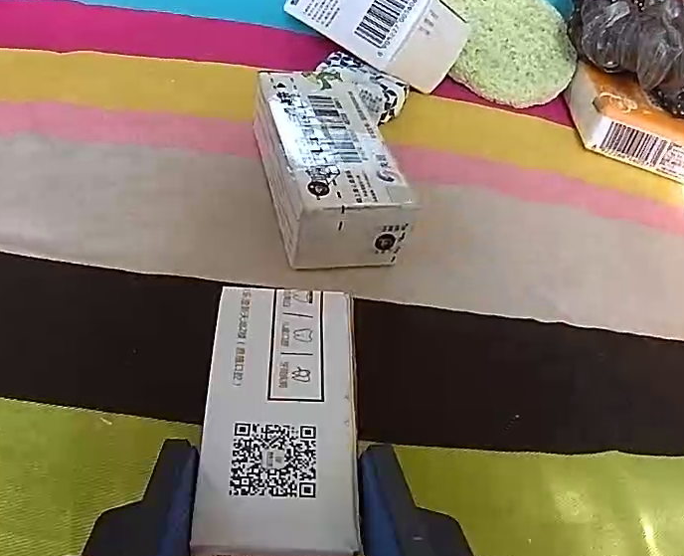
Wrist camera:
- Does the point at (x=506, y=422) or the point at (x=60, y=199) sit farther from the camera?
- Given the point at (x=506, y=422) and the point at (x=60, y=199), the farther one from the lens is the point at (x=60, y=199).
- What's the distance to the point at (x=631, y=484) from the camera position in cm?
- The photo places the point at (x=631, y=484) at a depth of 14cm.
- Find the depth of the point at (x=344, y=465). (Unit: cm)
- The point at (x=344, y=465) sits 11cm from the camera.
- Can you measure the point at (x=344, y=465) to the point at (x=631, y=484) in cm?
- Going straight from the point at (x=344, y=465) to the point at (x=631, y=484) covers 9cm.
